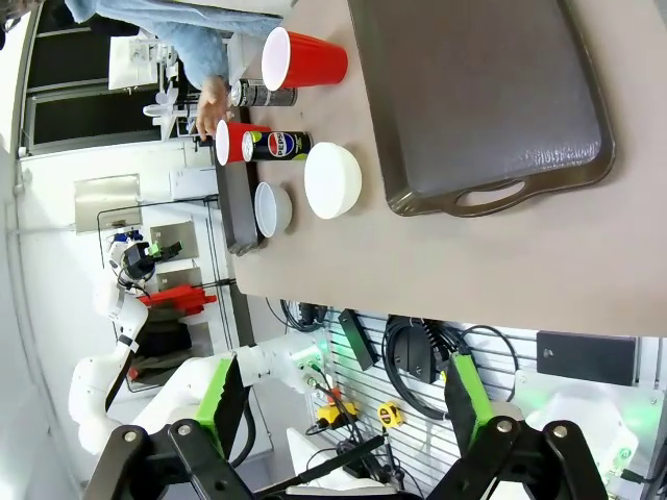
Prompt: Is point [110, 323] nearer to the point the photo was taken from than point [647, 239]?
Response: No.

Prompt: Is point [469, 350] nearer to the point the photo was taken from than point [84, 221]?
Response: Yes.

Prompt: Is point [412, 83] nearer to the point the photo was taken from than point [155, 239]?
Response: Yes.

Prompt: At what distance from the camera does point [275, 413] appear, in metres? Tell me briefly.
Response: 4.1 meters, roughly.

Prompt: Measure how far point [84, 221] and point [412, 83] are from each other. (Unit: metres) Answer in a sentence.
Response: They're about 3.7 meters apart.

